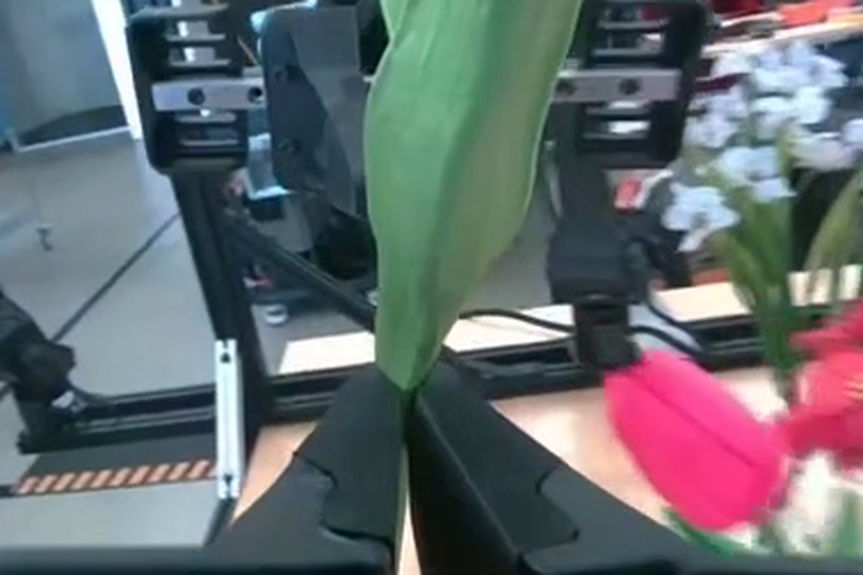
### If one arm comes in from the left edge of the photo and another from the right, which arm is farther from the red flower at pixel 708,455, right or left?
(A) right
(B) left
B

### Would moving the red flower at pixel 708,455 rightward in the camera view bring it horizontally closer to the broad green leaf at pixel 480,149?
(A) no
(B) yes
A

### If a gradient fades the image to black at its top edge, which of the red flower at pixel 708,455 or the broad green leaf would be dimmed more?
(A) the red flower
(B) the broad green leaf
B

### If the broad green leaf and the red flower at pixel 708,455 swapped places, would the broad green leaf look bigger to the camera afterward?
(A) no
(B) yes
A

